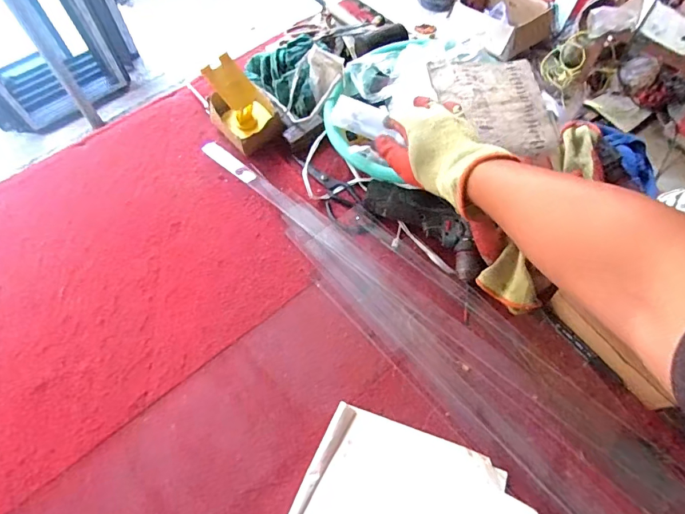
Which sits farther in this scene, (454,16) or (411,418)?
(454,16)

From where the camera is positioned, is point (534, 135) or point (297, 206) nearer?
point (534, 135)

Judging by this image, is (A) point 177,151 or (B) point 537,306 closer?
(B) point 537,306

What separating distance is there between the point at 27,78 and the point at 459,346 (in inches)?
95.49

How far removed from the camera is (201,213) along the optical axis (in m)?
0.75

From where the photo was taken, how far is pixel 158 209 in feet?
2.48

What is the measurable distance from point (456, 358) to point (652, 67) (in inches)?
80.65

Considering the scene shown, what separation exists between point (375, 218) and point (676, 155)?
1860 millimetres

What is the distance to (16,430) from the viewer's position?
0.59 metres

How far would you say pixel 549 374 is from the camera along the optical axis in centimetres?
57.0

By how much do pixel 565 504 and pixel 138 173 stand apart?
0.84 m

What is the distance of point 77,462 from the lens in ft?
1.87

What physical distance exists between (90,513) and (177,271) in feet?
1.12

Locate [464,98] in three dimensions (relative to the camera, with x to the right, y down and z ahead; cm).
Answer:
(18.8, -24.2, 65.1)

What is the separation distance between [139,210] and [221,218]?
14.7 centimetres

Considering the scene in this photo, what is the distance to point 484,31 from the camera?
2231 mm

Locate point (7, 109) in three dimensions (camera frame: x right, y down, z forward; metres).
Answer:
(-1.595, -0.702, 2.052)

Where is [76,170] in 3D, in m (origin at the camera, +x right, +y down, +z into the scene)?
(-0.497, -0.162, 0.807)

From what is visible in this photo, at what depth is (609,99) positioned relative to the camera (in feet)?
6.53

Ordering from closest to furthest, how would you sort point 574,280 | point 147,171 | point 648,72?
point 574,280, point 147,171, point 648,72

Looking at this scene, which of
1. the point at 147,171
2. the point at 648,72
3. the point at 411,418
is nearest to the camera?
the point at 411,418

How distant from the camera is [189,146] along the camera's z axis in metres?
0.83

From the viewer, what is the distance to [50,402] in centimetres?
60.8
